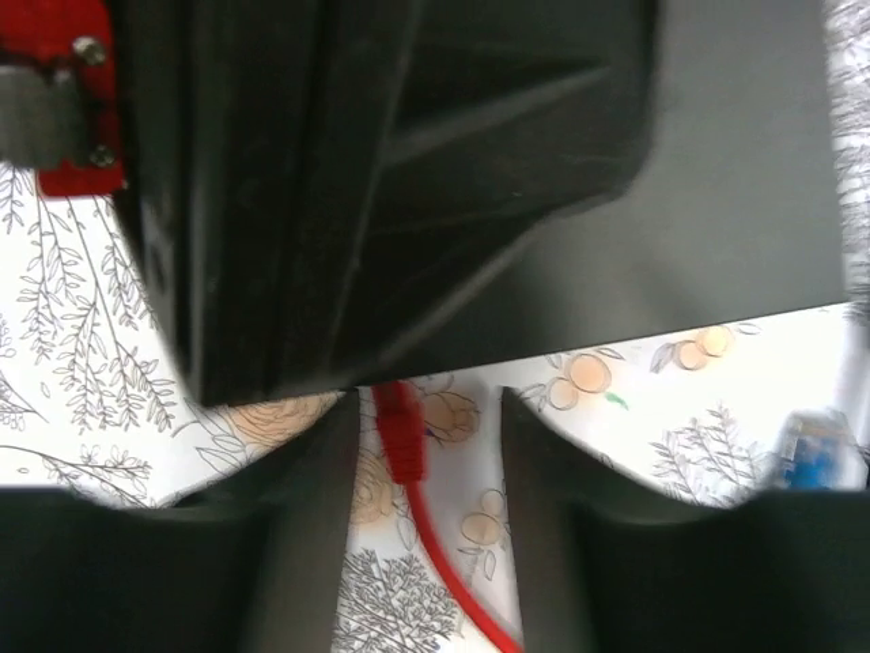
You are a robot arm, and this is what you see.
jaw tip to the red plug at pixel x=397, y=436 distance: 16 mm.
